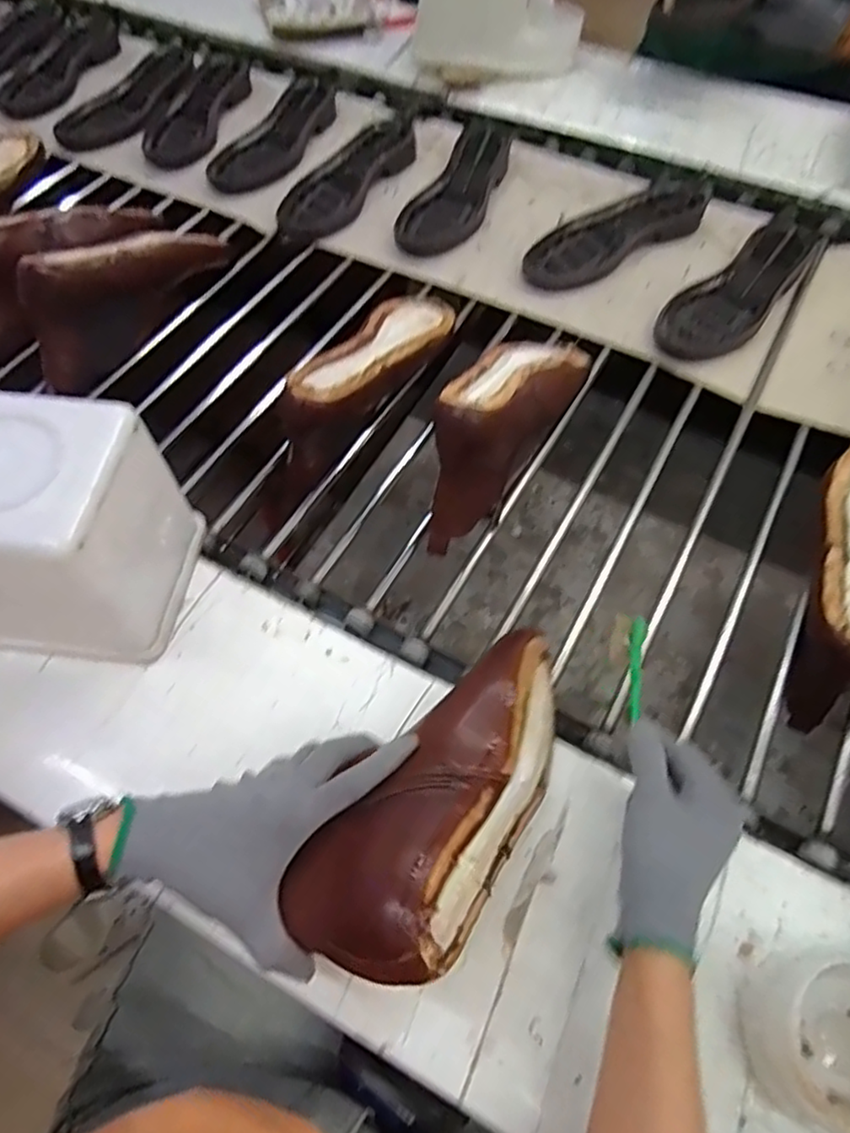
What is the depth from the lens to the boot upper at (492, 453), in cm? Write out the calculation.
Edges: (575, 347), (428, 553)
Physical size across the view: about 24.4 cm
Apparent size = sqrt((575 - 428)^2 + (553 - 347)^2) = 253 px
Focal length: about 670 px
Depth = focal length * physical size / apparent size = 670 * 24.4 / 253 = 64.6 cm
